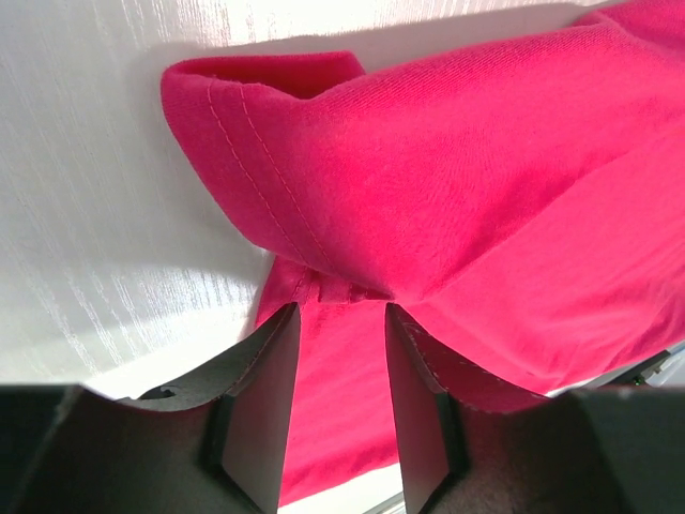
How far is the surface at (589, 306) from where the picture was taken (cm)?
Around 30.5 cm
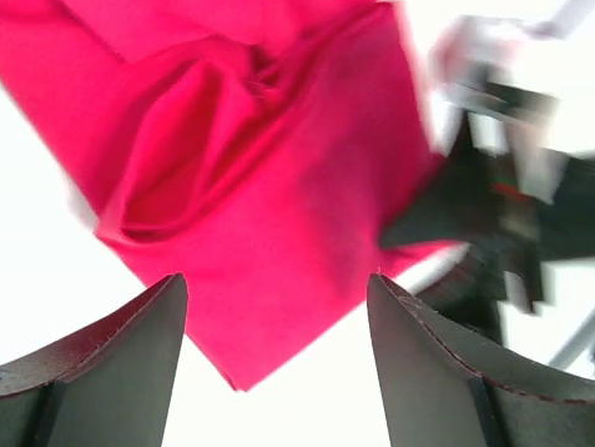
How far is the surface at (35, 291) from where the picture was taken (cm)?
Around 24.8 cm
